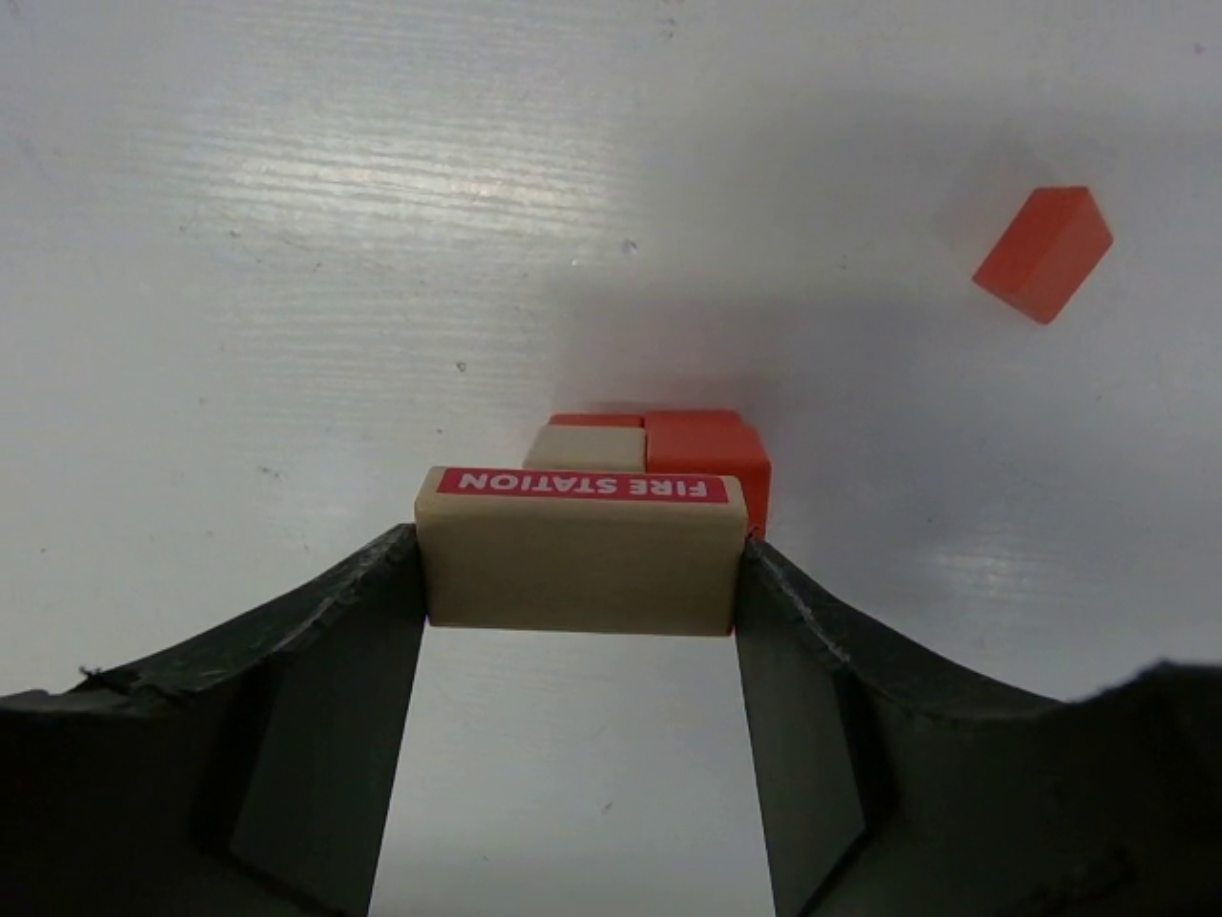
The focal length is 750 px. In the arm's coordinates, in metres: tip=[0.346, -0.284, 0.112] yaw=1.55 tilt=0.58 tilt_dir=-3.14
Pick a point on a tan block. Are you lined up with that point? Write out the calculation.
Tan block: at (575, 547)
Spot straight below the gripper: (580, 549)
Error right in the picture ≈ -0.001 m
Error up in the picture ≈ 0.006 m
Picture right, in the arm's axes = (cos(yaw), sin(yaw)) = (cos(1.55), sin(1.55)) = (0.021, 1.000)
Picture up, in the arm's axes = (-sin(yaw), cos(yaw)) = (-1.000, 0.021)
Move = error right × picture right + error up × picture up = -0.001 × (0.021, 1.000) + 0.006 × (-1.000, 0.021) = (-0.006, -0.001) m
New position = tip + move = (0.346, -0.284) + (-0.006, -0.001) = (0.340, -0.285) m
Distance to move = √((-0.006)² + (-0.001)²) = 0.006 m
Lined up (within 0.02 m)? 0.006 < 0.02, so yes
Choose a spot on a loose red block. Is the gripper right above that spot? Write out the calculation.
Loose red block: at (1041, 251)
Spot straight below the gripper: (580, 549)
Error right in the picture ≈ 0.114 m
Error up in the picture ≈ 0.057 m
Picture right, in the arm's axes = (cos(yaw), sin(yaw)) = (cos(1.55), sin(1.55)) = (0.021, 1.000)
Picture up, in the arm's axes = (-sin(yaw), cos(yaw)) = (-1.000, 0.021)
Move = error right × picture right + error up × picture up = 0.114 × (0.021, 1.000) + 0.057 × (-1.000, 0.021) = (-0.055, 0.115) m
New position = tip + move = (0.346, -0.284) + (-0.055, 0.115) = (0.291, -0.169) m
Distance to move = √((-0.055)² + 0.115²) = 0.127 m
Lined up (within 0.02 m)? 0.127 ≥ 0.02, so no
